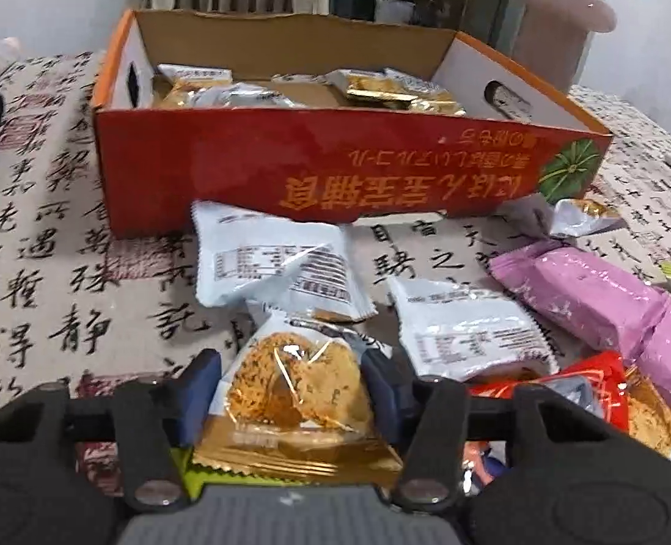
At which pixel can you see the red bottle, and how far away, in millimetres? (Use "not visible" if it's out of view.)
not visible
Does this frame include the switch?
No
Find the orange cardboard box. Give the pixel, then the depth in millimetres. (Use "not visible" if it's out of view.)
(330,183), 225 millimeters
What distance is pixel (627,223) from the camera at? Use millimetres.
About 326 millimeters.
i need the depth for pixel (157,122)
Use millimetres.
Close to 171 millimeters.
